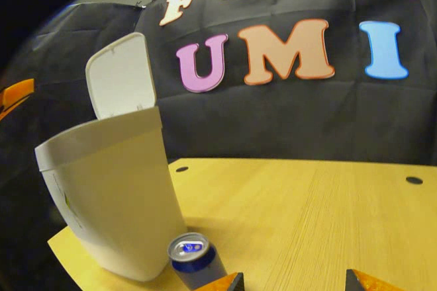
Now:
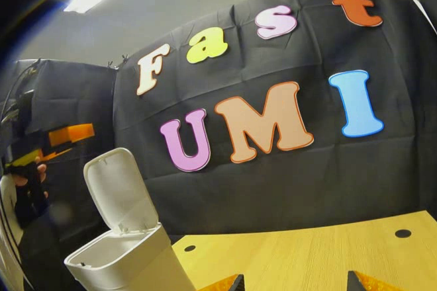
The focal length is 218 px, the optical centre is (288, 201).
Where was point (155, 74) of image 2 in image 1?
[182, 8]
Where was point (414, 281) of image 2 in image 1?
[423, 222]
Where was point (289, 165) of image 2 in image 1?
[304, 94]
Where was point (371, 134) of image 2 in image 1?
[394, 79]
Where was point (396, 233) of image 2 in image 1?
[407, 178]
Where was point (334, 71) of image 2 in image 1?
[366, 19]
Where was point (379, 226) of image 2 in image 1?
[389, 169]
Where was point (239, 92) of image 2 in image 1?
[266, 22]
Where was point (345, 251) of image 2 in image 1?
[350, 184]
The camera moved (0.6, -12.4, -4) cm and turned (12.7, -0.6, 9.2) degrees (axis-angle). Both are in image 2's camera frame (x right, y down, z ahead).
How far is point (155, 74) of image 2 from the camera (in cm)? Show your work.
Match in image 1: (182, 8)
Lens distortion: too large to triangulate
Estimated depth ≈ 84.2 cm
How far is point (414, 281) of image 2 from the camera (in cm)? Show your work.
Match in image 1: (423, 222)
Lens distortion: too large to triangulate
Estimated depth ≈ 41.5 cm
